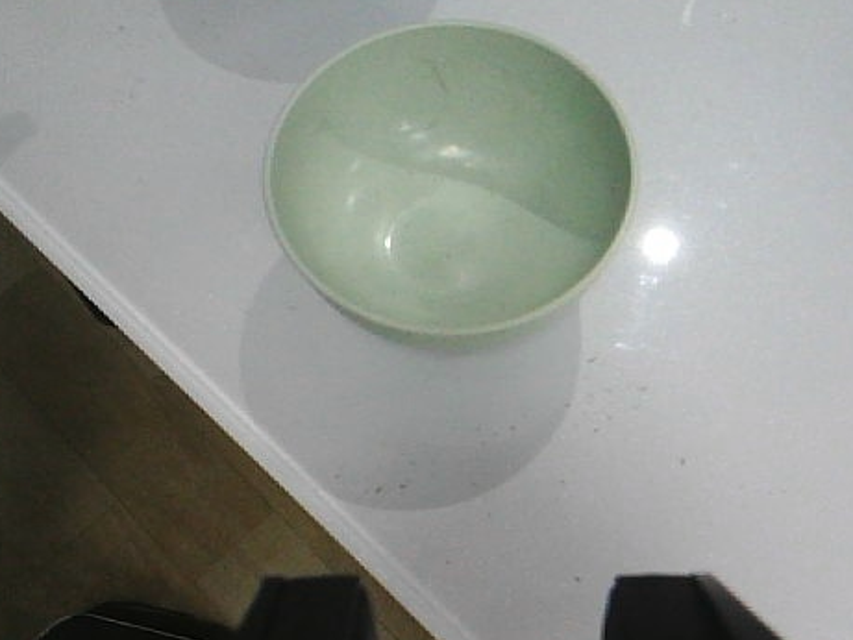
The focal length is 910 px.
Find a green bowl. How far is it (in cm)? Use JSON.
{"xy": [448, 165], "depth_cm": 37.7}
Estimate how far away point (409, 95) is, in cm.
36.4
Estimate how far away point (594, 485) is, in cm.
35.0
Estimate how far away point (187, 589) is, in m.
1.11
